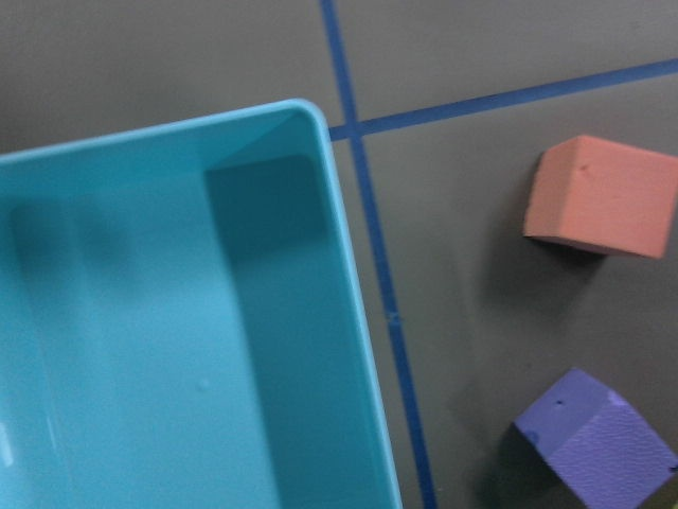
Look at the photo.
camera depth of the purple cube at x=593, y=446 = 303 mm
distance between the box at x=160, y=319 and the orange cube at x=601, y=195 = 305 mm
the orange cube at x=601, y=195 distance from lens = 295 mm
line length the purple cube at x=593, y=446 to pixel x=287, y=296 = 220 mm
the box at x=160, y=319 distance from viewpoint = 358 mm
estimated depth of pixel x=627, y=278 = 355 mm
